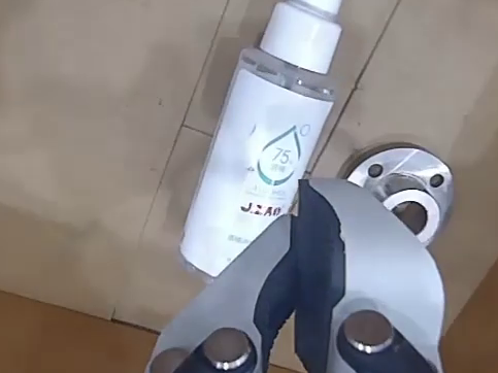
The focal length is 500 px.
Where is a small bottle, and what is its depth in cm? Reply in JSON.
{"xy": [283, 95], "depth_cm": 17.2}
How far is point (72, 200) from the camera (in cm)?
21.9
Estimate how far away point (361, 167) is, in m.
0.215
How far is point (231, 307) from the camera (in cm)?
9.7
